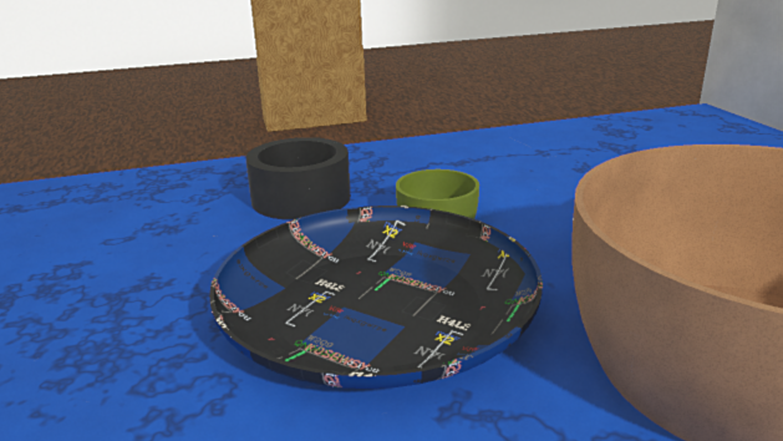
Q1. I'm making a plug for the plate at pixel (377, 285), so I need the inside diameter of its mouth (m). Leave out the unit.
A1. 0.223

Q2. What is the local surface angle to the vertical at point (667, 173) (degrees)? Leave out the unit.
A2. 3

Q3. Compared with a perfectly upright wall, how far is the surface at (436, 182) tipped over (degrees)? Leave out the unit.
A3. 3

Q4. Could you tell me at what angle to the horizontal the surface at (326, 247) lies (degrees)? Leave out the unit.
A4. 20

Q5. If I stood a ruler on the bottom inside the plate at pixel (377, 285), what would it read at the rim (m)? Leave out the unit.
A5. 0.026

